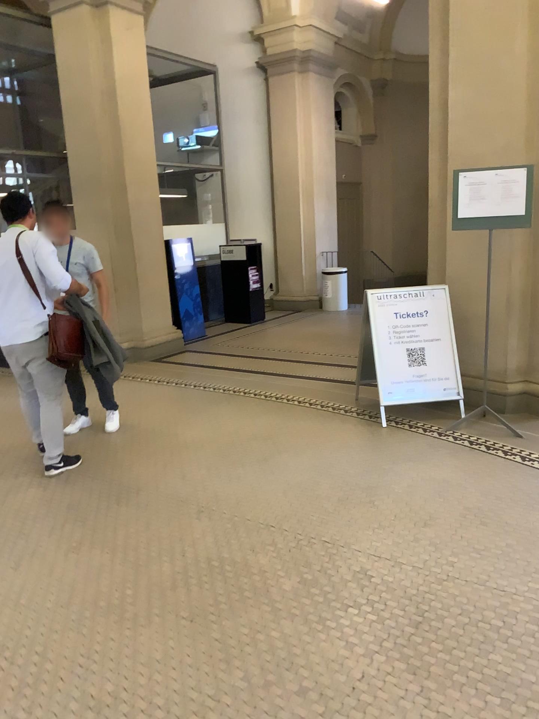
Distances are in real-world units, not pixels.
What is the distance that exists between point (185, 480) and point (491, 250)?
284cm

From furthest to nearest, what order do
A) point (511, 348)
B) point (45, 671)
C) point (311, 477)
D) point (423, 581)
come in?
point (511, 348), point (311, 477), point (423, 581), point (45, 671)

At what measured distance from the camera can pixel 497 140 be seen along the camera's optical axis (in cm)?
432

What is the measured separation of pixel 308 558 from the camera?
2779 mm

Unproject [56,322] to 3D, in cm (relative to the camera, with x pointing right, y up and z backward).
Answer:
(-132, 21, -368)

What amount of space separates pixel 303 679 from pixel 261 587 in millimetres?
568

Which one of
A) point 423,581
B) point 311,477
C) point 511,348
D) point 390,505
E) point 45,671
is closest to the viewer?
point 45,671

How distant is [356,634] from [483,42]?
3989mm

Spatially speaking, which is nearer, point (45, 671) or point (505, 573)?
point (45, 671)

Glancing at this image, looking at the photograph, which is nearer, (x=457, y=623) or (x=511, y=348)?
(x=457, y=623)

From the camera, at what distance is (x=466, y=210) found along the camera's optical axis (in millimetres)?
4051

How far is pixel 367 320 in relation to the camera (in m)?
4.82

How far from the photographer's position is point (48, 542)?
3.07 meters

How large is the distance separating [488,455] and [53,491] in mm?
2751

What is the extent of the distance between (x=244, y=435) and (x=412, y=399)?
1296mm

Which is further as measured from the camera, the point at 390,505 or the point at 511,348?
the point at 511,348

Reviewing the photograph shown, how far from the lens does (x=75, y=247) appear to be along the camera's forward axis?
394cm

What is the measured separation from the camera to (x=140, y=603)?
252 centimetres

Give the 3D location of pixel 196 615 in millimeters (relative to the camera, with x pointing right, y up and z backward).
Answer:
(-301, -1047, -2430)

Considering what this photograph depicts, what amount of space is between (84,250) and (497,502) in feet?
9.77

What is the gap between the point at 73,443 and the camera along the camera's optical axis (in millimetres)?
4406

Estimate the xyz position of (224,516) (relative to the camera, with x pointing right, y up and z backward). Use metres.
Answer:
(-0.25, -0.86, -3.23)

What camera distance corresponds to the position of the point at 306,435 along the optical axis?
439 cm
